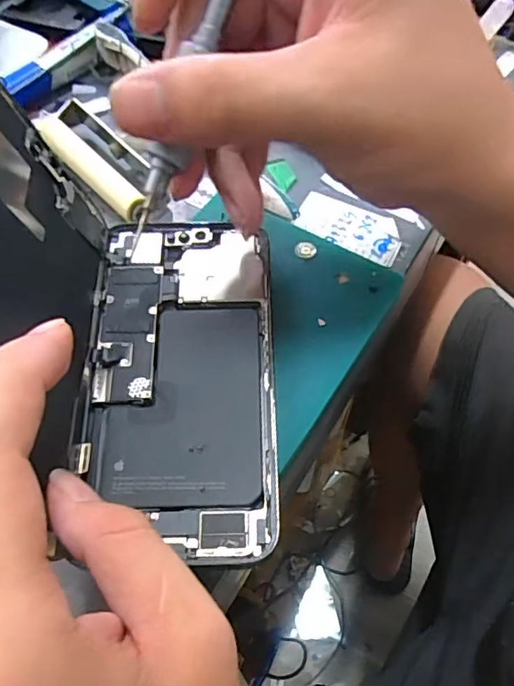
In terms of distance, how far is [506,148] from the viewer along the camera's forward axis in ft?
0.703

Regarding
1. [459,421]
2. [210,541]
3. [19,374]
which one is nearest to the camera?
[19,374]

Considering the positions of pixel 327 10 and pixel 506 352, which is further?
pixel 506 352

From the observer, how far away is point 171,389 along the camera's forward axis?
210mm

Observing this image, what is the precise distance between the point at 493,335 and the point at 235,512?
448 millimetres

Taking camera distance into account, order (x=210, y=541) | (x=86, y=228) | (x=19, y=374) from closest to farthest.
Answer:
1. (x=19, y=374)
2. (x=210, y=541)
3. (x=86, y=228)

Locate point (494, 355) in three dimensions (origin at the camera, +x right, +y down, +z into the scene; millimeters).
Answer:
(243, 19, 541)

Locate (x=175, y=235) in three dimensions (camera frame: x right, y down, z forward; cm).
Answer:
(-3.7, -4.4, 25.9)

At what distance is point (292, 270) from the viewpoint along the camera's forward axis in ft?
0.851

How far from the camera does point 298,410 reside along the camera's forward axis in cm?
21.6

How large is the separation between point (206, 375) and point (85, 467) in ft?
0.195

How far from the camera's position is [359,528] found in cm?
88.1

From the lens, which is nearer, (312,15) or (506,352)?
(312,15)

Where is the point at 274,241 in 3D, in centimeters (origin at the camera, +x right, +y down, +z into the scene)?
(0.9, -4.4, 27.0)

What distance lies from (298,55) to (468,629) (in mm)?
413

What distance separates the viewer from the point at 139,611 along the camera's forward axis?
0.402ft

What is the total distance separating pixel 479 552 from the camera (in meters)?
0.427

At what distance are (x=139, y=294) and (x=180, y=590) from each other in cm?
14.0

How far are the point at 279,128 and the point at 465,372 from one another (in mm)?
425

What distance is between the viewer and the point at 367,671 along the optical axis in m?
0.745

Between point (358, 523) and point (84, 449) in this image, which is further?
point (358, 523)

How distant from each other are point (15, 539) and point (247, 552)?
0.292 ft

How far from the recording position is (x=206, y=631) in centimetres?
12.0
